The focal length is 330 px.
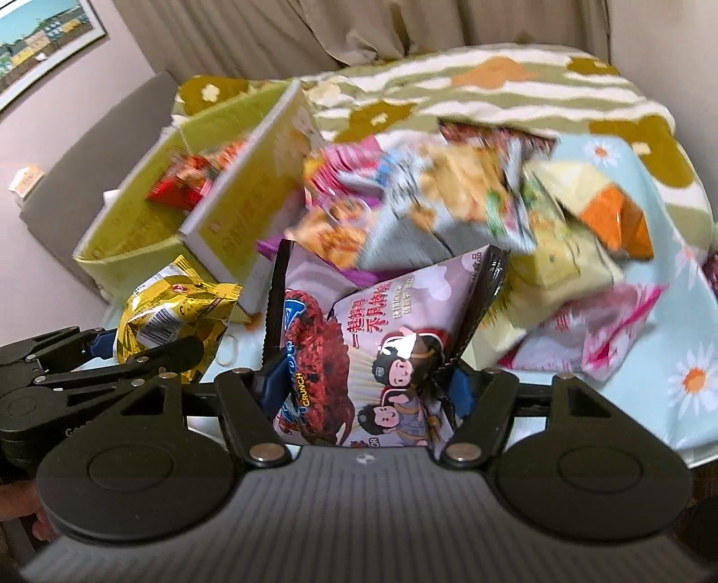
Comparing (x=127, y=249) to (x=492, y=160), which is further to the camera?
(x=127, y=249)

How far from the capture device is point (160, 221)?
0.441m

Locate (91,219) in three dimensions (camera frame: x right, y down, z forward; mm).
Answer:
(-1093, -233, 994)

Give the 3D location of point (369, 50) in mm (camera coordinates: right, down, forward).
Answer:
(21, -946, 1161)

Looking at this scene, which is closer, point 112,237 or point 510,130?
point 510,130

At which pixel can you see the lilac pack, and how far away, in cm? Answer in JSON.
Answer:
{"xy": [359, 358], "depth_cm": 11.1}

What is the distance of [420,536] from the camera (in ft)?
0.121

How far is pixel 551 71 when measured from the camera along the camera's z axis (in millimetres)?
772

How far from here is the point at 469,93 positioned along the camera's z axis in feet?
2.612

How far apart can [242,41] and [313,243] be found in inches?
62.36

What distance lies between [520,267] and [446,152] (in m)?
0.085

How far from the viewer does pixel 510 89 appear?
76.7 centimetres

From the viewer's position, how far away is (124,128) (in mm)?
1099

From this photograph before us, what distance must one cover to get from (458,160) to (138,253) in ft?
0.862

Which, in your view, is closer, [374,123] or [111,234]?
[111,234]

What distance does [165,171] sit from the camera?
44.5cm

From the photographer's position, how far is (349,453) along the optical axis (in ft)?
0.189

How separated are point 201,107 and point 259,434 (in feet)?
4.650
